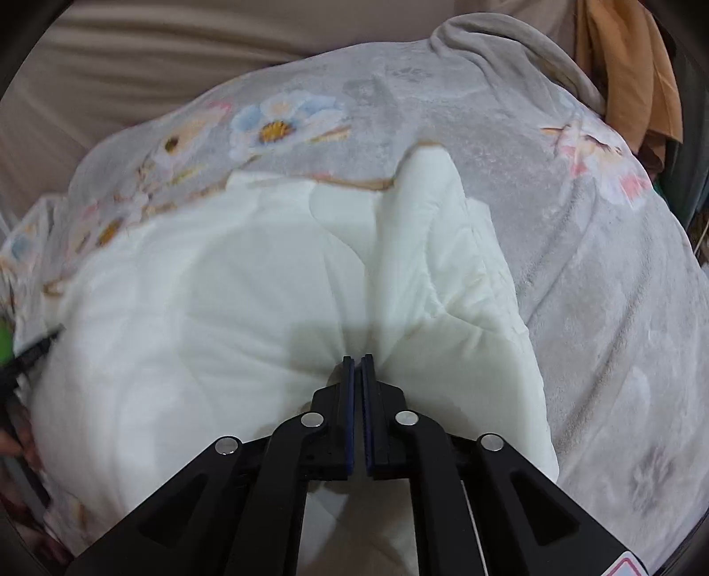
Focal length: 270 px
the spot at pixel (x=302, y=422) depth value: 75 mm
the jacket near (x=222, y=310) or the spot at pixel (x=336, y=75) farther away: the spot at pixel (x=336, y=75)
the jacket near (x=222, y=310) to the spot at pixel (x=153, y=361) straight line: 56 mm
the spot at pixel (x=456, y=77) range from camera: 301 mm
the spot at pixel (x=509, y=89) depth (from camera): 282 mm
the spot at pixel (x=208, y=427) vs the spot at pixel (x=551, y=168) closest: the spot at pixel (x=208, y=427)
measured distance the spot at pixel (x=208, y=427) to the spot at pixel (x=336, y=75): 493 mm
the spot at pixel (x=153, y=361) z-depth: 125 mm
